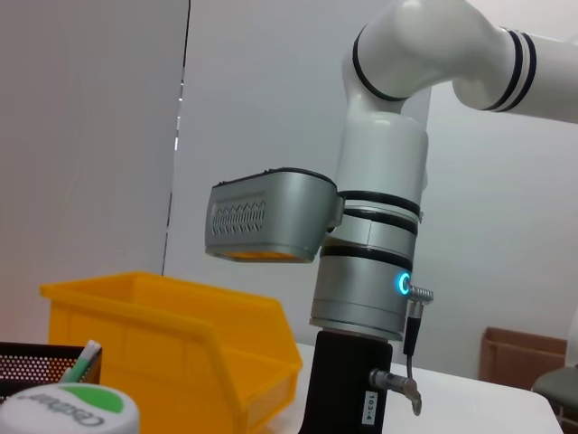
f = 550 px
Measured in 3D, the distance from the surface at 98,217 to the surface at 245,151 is 0.27 m.
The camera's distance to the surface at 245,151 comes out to 0.90 m.
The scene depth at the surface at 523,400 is 0.71 m.
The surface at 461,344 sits 2.63 m from the camera.
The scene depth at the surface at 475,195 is 2.58 m.
